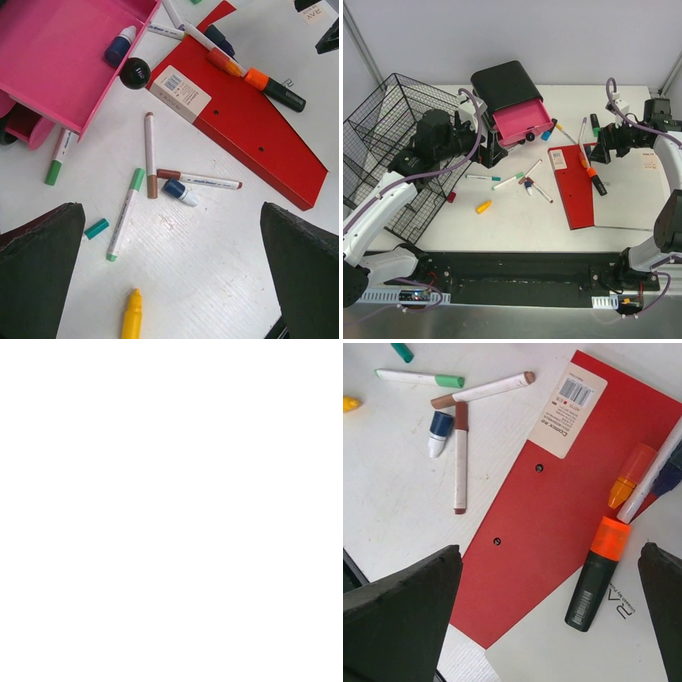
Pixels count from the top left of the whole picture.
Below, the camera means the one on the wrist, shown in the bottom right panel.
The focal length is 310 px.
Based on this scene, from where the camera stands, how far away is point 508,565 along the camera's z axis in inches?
12.22

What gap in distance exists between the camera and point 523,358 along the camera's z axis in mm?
316

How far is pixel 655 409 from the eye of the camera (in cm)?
24.6

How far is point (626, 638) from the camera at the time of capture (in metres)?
0.261

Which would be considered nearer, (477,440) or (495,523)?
(495,523)

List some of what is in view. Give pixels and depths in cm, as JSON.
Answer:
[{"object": "orange-capped black highlighter", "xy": [598, 572], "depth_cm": 25.6}]

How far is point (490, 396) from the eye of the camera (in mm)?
333

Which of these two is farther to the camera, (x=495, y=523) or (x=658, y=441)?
(x=495, y=523)

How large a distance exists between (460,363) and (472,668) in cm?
34.4

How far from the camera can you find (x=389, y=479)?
0.399 m

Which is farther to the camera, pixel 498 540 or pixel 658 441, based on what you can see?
pixel 498 540

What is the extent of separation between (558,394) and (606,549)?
0.486ft

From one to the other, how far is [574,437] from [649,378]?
0.283ft

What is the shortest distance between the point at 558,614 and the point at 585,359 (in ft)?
0.780

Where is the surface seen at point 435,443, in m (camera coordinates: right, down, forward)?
(-0.083, -0.076, 0.349)

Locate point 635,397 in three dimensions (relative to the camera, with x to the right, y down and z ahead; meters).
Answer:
(0.106, -0.099, 0.252)

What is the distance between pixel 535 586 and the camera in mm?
299

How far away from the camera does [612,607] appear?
0.266m
